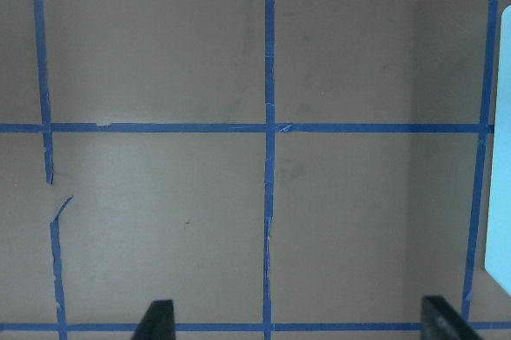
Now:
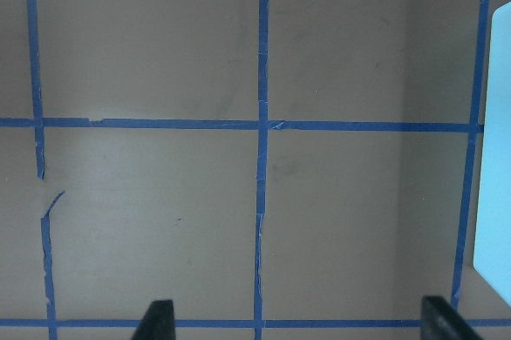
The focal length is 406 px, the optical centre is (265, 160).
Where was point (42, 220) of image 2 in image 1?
[51, 224]
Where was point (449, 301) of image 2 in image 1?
[457, 302]
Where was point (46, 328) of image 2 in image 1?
[56, 332]
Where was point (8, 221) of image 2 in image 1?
[17, 226]
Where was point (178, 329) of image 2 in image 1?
[187, 332]
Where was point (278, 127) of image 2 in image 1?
[285, 130]
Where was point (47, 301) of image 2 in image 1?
[57, 305]
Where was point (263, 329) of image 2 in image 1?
[273, 332]
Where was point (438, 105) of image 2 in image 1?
[447, 105]
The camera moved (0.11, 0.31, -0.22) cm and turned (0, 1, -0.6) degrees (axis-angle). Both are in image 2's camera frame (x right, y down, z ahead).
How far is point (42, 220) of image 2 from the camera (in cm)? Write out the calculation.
In image 1: (51, 224)
Lens distortion: small
Corrected for the turn = (51, 224) rotated by (0, -1, 0.6) degrees = (41, 222)
Parallax in y = 222 − 220 = 2 px, too small to triangulate
Depth ≈ 46.3 cm
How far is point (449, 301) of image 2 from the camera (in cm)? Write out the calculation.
In image 1: (457, 302)
Lens distortion: small
Corrected for the turn = (457, 302) rotated by (0, -1, 0.6) degrees = (447, 303)
Parallax in x = 447 − 449 = -2 px, too small to triangulate
Depth ≈ 49.4 cm
